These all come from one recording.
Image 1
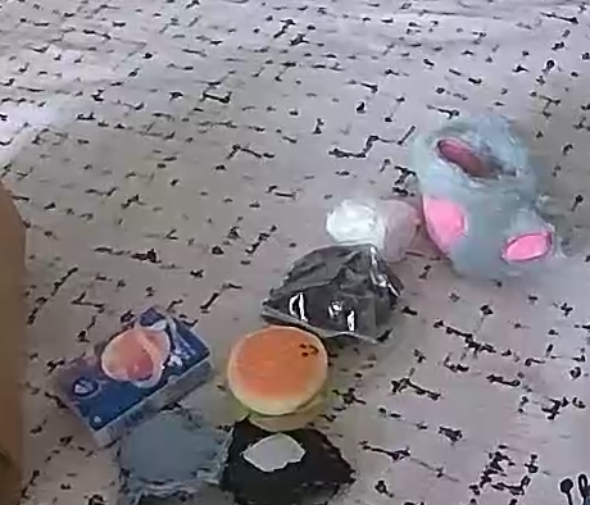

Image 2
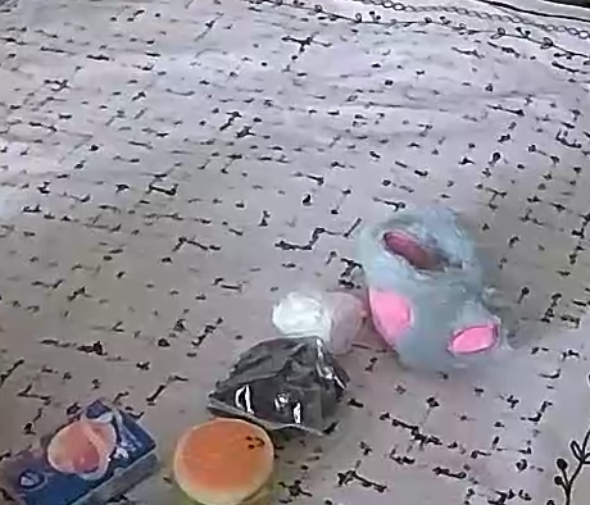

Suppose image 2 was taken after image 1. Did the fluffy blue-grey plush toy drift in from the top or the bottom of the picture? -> the top
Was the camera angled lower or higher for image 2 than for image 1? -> higher
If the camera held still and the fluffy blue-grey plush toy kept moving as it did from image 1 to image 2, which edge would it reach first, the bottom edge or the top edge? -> the bottom edge
